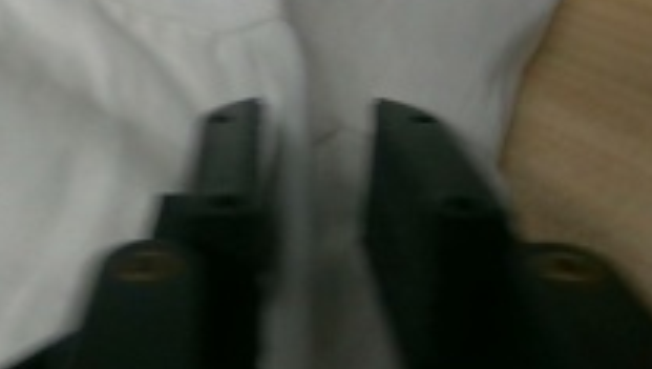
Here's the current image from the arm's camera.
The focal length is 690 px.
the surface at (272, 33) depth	13.6 cm
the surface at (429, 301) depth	8.2 cm
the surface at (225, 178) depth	8.3 cm
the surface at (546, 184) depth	11.8 cm
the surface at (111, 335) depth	6.1 cm
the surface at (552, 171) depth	11.7 cm
